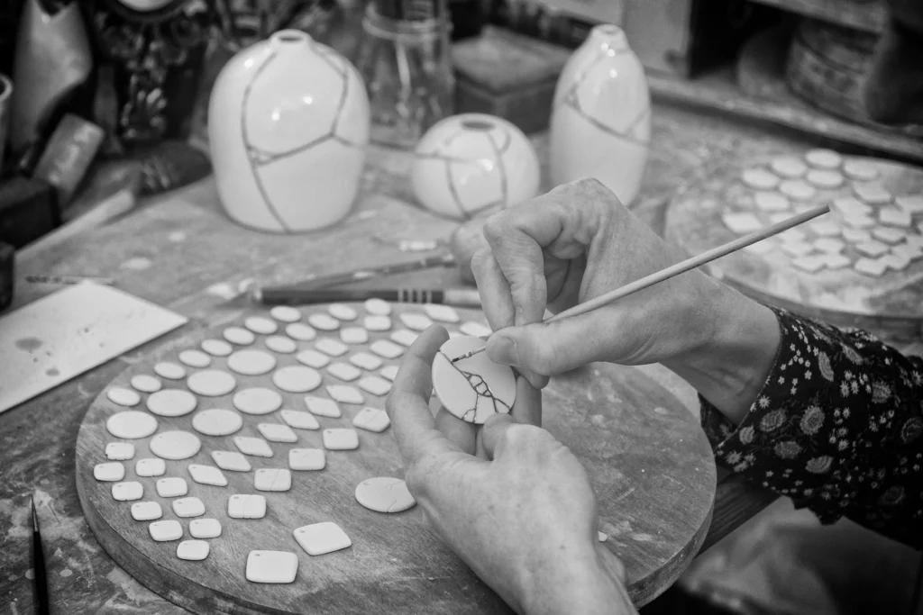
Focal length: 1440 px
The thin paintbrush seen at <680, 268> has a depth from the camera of 23.7 inches.
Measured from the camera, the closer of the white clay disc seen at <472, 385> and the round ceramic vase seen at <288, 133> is the white clay disc.
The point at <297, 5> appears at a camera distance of 40.9 inches.
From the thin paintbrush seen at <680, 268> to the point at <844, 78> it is 19.5 inches.
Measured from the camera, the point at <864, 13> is 38.5 inches away.
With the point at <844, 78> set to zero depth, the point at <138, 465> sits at -15.6 inches.
